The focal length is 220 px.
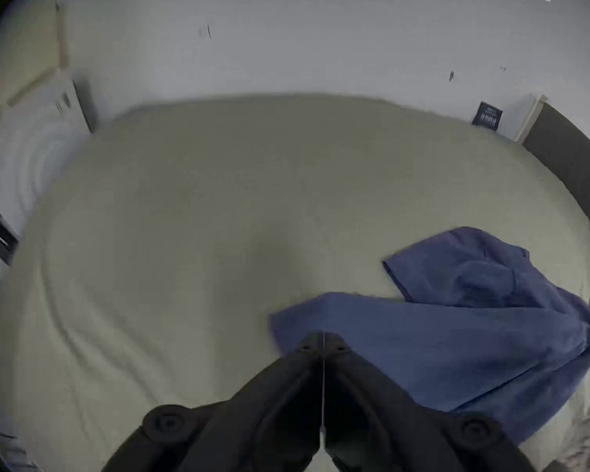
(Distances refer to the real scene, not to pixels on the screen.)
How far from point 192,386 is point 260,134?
19.04 inches

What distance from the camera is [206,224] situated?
11.96 inches

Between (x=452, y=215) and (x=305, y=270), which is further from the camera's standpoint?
(x=452, y=215)

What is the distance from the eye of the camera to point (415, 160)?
1.415 feet

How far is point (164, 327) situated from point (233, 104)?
67.1cm

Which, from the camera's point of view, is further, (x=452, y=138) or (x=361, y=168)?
(x=452, y=138)

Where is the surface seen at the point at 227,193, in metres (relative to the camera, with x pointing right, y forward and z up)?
(-0.109, 0.343, 0.068)

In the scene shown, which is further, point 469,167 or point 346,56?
point 346,56

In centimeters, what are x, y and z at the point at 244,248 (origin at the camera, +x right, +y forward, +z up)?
(-6.6, 28.0, -1.5)

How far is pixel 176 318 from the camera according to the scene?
223 millimetres

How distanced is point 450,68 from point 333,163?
2.642 feet

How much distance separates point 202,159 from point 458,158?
2.056ft

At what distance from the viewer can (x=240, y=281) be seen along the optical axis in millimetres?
253

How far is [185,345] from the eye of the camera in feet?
0.673

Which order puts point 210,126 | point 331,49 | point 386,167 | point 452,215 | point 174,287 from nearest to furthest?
point 174,287 < point 452,215 < point 386,167 < point 210,126 < point 331,49

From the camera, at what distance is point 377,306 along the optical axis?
22.4 centimetres

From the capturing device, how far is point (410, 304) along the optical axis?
8.71 inches

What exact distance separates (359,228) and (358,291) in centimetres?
9.7

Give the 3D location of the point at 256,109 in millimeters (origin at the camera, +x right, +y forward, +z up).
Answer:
(-124, 586, 370)

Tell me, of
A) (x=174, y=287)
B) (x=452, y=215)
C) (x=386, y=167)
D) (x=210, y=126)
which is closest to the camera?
(x=174, y=287)

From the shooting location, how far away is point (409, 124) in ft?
1.881

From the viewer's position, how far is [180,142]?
0.459 meters

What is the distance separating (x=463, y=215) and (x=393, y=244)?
18.5cm
